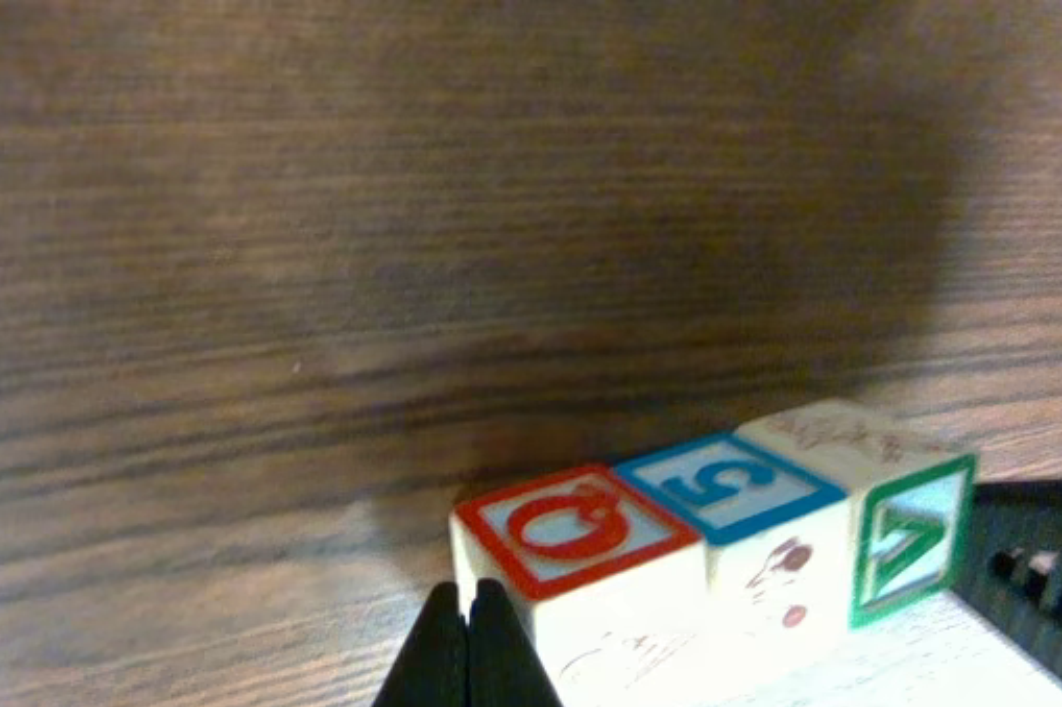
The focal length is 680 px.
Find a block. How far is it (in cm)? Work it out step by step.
Position in the image: (904, 472)
Edges: (830, 402), (942, 587)
Size in pixels = sqrt((942 - 830)^2 + (587 - 402)^2) = 216 px
Physical size: about 4.0 cm
Depth = focal length * physical size / size in pixels = 680 * 4.0 / 216 = 12.6 cm
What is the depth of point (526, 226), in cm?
10.7
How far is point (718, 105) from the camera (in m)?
0.116
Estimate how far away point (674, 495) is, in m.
0.114
